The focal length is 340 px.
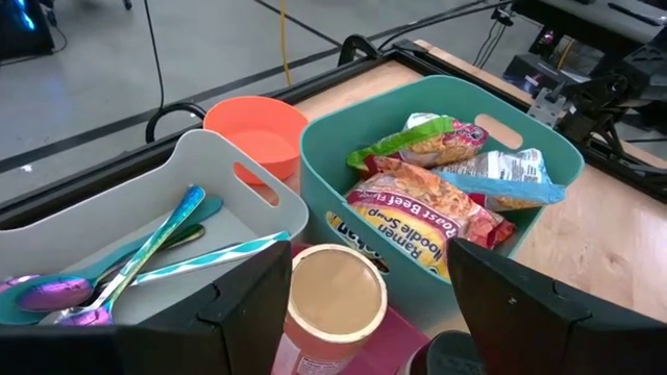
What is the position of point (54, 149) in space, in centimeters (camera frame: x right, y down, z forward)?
(-119.2, -17.5, 141.4)

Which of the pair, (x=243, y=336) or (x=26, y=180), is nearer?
(x=243, y=336)

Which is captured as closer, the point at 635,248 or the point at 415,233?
the point at 415,233

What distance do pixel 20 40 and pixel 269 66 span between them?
51.48 inches

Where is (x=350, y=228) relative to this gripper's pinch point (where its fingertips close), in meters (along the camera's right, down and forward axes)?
(0.000, 0.007, 0.121)

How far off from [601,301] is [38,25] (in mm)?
2528

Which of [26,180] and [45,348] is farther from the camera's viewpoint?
[26,180]

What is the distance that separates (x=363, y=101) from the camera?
317mm

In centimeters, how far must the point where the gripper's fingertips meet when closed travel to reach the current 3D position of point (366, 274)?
9.4

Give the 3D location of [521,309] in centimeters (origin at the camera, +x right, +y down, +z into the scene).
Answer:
(3.8, 2.5, 6.9)

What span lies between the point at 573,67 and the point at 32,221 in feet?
12.33

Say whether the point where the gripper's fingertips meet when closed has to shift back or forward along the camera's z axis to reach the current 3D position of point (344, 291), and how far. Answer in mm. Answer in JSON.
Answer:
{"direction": "forward", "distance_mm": 81}

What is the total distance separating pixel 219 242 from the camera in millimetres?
316

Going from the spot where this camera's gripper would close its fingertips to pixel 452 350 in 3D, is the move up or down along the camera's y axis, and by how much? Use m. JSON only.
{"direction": "down", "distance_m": 0.066}

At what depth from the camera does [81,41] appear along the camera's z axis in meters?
2.00

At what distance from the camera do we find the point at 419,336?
8.65 inches

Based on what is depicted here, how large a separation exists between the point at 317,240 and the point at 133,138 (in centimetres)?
159.9

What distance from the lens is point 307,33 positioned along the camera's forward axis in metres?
2.78

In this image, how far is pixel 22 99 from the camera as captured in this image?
62.03 inches

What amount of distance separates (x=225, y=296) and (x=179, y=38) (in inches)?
105.05

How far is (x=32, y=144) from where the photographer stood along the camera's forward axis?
1.41 meters

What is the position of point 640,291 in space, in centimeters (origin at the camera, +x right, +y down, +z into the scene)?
(36.0, 11.9, 39.6)

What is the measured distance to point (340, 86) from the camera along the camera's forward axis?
56.7 cm

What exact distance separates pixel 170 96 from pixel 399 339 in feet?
6.41

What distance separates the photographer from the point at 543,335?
0.207ft

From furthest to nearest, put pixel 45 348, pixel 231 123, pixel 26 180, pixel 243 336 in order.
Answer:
pixel 26 180, pixel 231 123, pixel 243 336, pixel 45 348

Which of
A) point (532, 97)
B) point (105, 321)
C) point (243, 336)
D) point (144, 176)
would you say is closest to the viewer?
point (243, 336)
